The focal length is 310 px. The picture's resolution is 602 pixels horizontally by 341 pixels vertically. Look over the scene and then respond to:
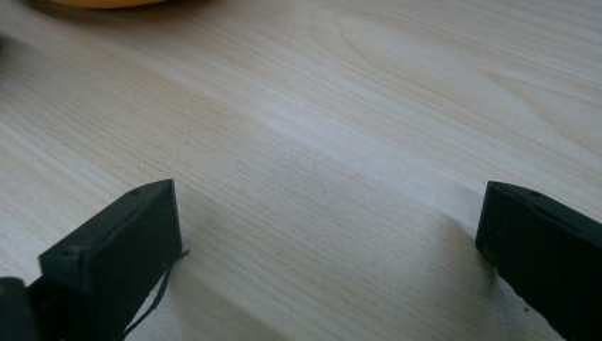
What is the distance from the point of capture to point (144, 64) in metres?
0.132

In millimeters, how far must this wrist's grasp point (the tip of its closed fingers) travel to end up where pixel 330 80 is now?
47

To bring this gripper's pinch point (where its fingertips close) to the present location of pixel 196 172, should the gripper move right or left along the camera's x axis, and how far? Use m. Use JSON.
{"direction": "left", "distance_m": 0.045}

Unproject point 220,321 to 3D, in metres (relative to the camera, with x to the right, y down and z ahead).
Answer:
(-0.023, 0.043, 0.087)

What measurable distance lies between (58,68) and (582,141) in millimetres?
212

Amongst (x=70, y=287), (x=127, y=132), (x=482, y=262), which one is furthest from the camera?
(x=127, y=132)

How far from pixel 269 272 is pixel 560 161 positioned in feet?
0.362

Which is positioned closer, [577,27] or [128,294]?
[128,294]

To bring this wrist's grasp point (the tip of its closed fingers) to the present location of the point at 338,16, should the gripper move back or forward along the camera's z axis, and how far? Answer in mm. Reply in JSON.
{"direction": "forward", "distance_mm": 34}

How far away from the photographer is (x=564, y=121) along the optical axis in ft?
0.390

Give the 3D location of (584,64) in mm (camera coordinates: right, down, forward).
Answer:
(122, -46, 132)

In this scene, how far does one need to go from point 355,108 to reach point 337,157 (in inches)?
0.92

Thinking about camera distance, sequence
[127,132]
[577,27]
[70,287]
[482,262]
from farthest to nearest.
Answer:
[577,27] → [127,132] → [482,262] → [70,287]

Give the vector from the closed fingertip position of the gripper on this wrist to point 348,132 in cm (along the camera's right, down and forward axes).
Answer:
(0.9, -2.1, 0.4)

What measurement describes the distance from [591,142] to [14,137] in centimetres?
21.6

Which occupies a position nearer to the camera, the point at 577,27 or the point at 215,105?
the point at 215,105

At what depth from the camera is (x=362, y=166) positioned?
110 mm

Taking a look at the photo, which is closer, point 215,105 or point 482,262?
point 482,262

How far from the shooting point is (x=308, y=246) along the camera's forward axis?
9.7cm

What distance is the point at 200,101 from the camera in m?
0.123

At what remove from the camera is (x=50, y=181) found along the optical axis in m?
0.107

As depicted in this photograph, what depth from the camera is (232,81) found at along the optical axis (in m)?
0.128

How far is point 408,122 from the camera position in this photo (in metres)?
0.118

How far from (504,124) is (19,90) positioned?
195 millimetres

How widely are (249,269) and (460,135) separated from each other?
9.0 cm

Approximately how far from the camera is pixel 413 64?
13.3 centimetres

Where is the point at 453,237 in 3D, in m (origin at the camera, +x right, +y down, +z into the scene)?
(0.049, 0.022, 0.098)
